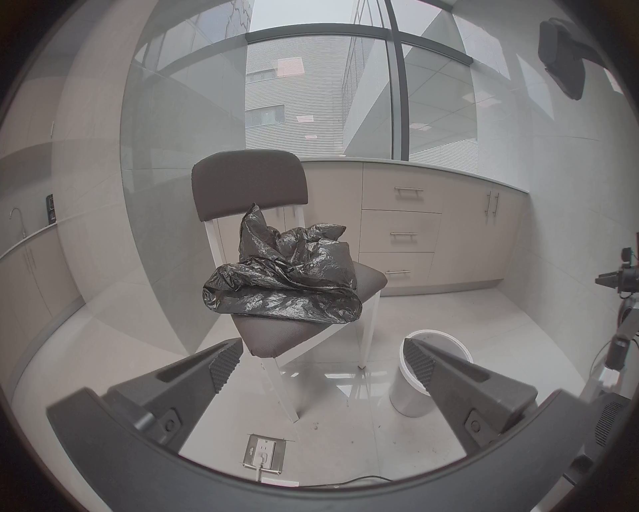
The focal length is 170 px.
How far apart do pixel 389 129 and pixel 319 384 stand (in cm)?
166.8

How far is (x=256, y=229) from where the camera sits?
0.439m

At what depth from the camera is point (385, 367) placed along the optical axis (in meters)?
0.619

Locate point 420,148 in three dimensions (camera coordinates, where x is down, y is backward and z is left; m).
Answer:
(-0.817, -1.068, -0.769)

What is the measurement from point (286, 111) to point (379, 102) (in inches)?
28.67

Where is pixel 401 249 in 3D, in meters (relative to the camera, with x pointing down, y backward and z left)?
(-0.037, -0.876, -0.442)

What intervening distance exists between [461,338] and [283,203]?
1.066 meters

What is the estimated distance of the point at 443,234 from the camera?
0.831 m

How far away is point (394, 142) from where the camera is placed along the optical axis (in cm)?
111.1

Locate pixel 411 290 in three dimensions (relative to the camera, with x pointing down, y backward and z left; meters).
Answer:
(0.226, -1.054, -0.614)

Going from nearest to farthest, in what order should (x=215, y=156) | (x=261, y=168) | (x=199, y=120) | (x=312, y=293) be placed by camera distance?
(x=312, y=293) < (x=215, y=156) < (x=261, y=168) < (x=199, y=120)

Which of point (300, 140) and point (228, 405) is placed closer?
point (228, 405)

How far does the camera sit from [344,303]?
314 mm

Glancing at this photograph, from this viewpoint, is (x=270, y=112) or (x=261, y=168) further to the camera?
(x=270, y=112)

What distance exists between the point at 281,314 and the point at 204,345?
74.3cm

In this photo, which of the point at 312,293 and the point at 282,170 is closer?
the point at 312,293

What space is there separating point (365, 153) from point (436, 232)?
2.668 feet

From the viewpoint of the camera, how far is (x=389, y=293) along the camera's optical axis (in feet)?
3.503

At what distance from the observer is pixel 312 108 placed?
107.9 centimetres

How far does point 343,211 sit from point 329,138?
78.9 cm

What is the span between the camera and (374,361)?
651mm

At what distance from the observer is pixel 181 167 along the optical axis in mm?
569

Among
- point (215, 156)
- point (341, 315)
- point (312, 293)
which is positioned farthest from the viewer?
point (215, 156)
